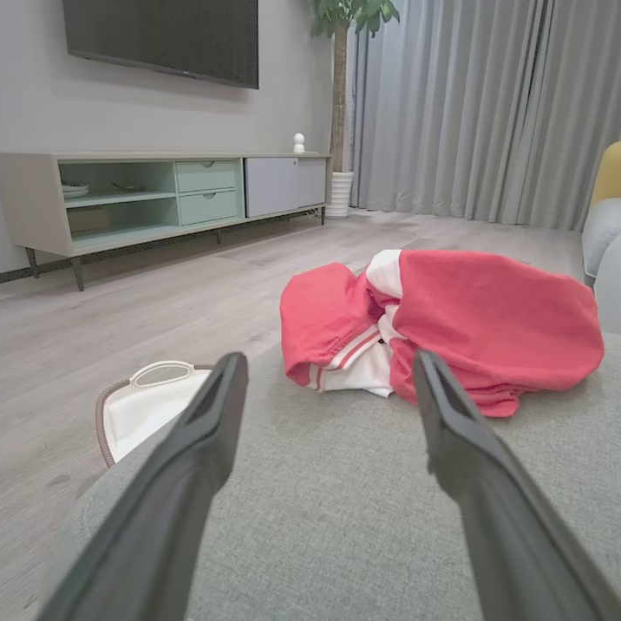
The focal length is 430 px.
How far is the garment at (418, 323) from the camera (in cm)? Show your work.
Physical size ≈ 26.1 cm
Opposite edges: (281, 302), (603, 352)
Size in the image = √((603 - 281)² + (352 - 302)²) = 326 px
Distance = focal length · physical size / size in the image = 430 · 26.1 / 326 = 34.4 cm
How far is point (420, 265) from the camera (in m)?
0.340
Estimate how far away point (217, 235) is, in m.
2.491
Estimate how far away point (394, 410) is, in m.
0.323
